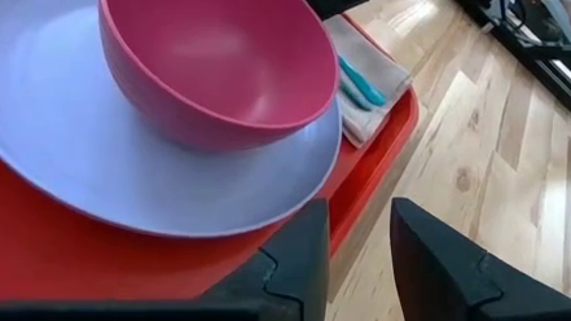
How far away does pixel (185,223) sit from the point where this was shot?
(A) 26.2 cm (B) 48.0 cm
A
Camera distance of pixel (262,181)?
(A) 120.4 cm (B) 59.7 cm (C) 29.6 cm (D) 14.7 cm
C
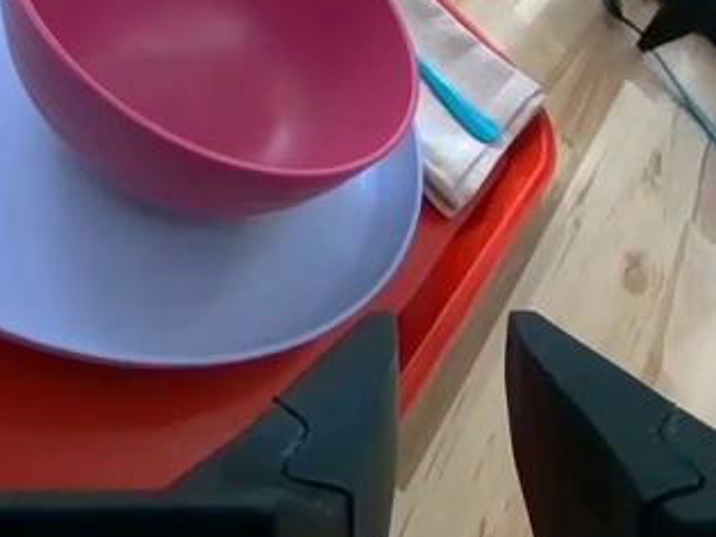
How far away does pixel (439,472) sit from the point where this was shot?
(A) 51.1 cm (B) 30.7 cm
B
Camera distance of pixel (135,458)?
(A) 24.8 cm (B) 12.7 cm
A
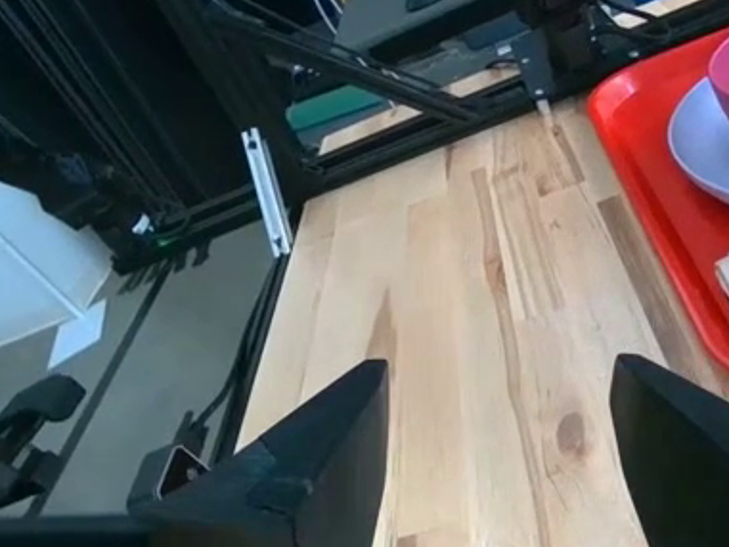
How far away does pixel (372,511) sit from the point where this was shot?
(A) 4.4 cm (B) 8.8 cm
B
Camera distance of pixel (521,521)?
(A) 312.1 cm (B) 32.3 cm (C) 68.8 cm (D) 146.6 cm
B
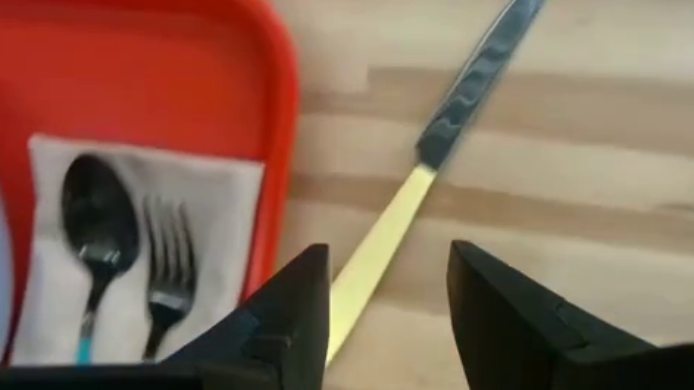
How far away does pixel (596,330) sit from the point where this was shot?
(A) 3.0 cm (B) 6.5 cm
B
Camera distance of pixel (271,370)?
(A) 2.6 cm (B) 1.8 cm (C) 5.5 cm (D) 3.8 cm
C
